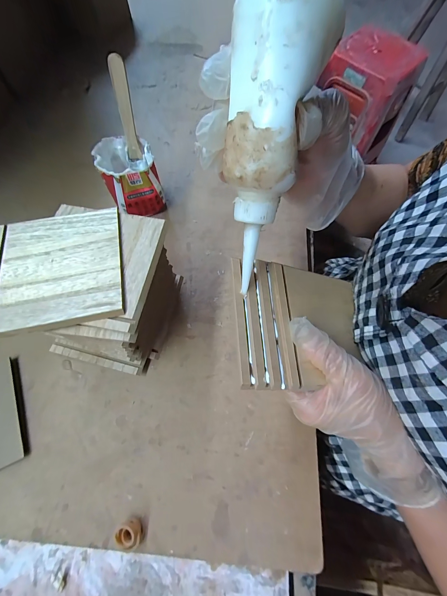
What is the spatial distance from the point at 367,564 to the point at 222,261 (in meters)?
0.741

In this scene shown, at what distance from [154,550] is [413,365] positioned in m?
0.261

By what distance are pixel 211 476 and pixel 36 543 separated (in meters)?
0.162

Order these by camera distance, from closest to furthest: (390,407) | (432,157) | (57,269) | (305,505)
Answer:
(390,407) → (57,269) → (305,505) → (432,157)

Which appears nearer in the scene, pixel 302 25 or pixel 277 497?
pixel 302 25

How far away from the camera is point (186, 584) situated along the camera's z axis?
21.0cm

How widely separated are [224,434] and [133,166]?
34.5cm

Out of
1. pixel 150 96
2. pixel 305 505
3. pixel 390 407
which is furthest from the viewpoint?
pixel 150 96

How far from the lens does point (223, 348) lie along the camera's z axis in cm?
28.6

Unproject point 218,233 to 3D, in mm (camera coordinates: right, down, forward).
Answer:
(-7, -91, 346)

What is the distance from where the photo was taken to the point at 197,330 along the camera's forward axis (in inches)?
11.60

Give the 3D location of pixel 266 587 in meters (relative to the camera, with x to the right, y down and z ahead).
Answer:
(0.036, 0.246, 0.210)

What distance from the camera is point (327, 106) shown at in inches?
6.41

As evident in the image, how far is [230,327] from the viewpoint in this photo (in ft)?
0.974

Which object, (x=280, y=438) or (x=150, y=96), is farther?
(x=150, y=96)

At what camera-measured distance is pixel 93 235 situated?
0.217 m

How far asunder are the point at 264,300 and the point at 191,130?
374 mm

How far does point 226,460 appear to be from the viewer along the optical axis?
0.242 metres

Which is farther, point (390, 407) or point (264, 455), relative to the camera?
point (264, 455)

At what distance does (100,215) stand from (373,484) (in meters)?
0.330

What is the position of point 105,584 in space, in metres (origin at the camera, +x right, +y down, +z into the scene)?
(-0.102, 0.245, 0.211)

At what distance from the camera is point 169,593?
0.208 metres

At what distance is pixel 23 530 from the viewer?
0.220 meters
